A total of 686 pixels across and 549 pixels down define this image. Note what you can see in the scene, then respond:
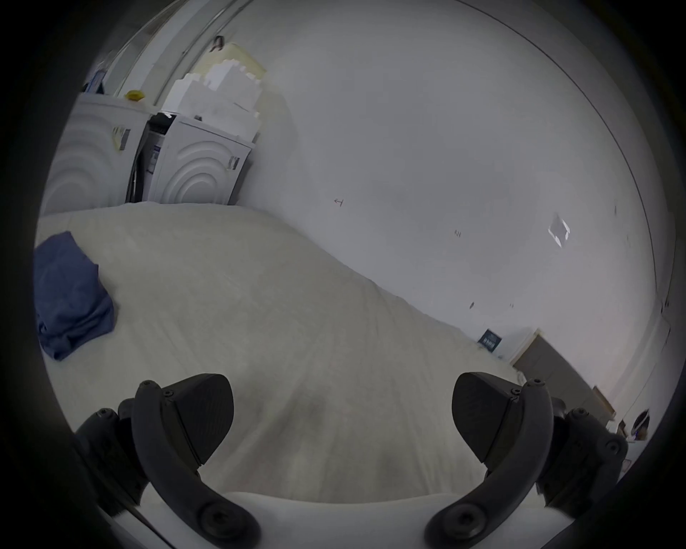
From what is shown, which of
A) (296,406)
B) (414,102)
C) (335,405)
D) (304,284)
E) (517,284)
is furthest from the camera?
(517,284)

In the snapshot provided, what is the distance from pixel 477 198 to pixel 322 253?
0.907 m

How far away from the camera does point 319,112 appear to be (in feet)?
3.074

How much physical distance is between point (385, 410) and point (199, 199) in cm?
113.7

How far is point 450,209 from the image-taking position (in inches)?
37.95

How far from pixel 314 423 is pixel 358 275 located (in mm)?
803

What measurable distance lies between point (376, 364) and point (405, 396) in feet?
0.343

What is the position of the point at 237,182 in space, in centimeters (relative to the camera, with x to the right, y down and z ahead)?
(-70.2, -61.3, 113.7)

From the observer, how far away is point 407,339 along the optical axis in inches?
25.50

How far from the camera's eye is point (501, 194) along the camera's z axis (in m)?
0.872

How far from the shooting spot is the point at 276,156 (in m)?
1.055

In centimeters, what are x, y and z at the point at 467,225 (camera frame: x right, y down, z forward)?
(68.4, -27.5, 96.5)

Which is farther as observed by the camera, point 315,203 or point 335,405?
point 315,203

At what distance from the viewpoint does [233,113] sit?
2.314 feet

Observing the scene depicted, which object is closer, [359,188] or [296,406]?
[296,406]

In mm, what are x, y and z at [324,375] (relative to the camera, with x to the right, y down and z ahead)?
(-34, 186, 346)

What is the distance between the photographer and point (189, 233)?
1.556 ft

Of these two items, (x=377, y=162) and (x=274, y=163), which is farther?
(x=274, y=163)

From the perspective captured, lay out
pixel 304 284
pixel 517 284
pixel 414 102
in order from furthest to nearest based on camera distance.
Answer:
1. pixel 517 284
2. pixel 414 102
3. pixel 304 284

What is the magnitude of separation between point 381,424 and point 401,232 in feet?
3.059

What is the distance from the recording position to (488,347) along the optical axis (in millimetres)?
1110

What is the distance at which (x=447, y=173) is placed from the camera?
0.914m

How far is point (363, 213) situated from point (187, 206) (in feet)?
2.771
